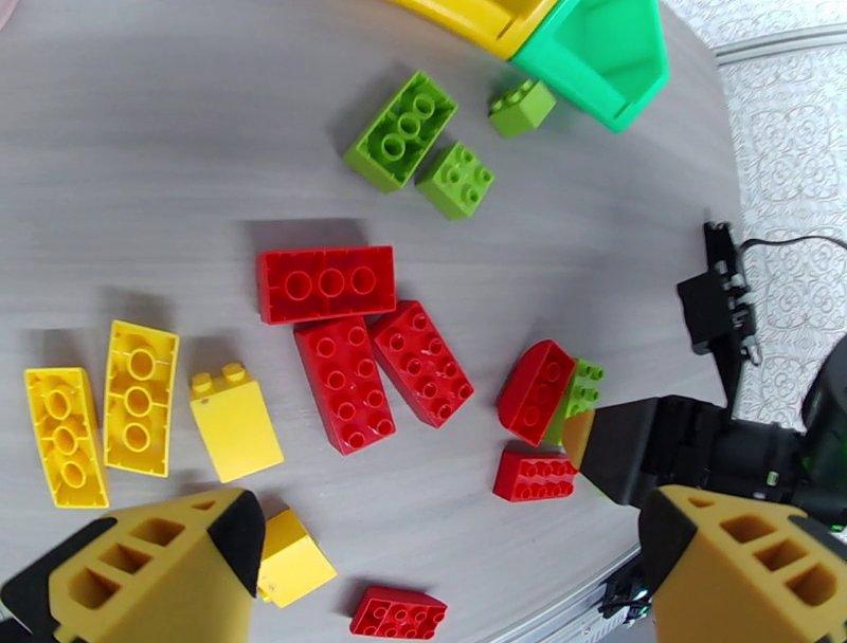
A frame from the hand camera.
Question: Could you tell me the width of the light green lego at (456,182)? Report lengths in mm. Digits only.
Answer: 34

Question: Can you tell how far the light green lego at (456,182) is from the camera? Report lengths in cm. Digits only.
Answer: 23.5

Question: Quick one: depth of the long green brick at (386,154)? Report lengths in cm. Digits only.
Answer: 21.2

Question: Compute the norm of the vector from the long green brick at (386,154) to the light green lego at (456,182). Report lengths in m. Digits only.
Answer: 0.044

